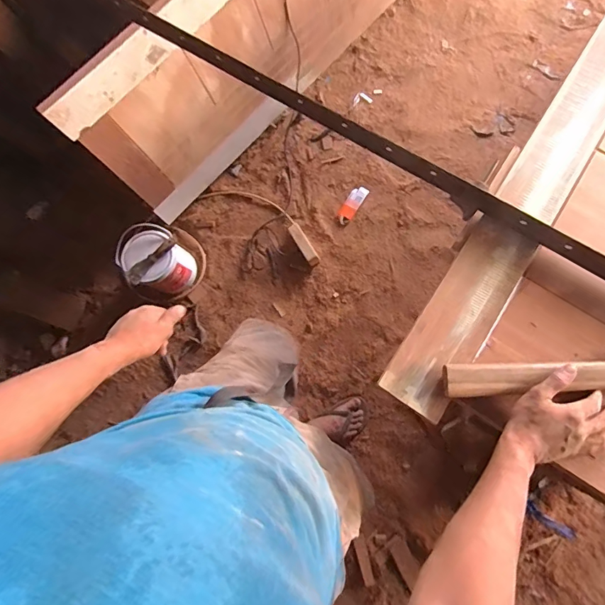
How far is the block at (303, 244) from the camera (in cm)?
151.0
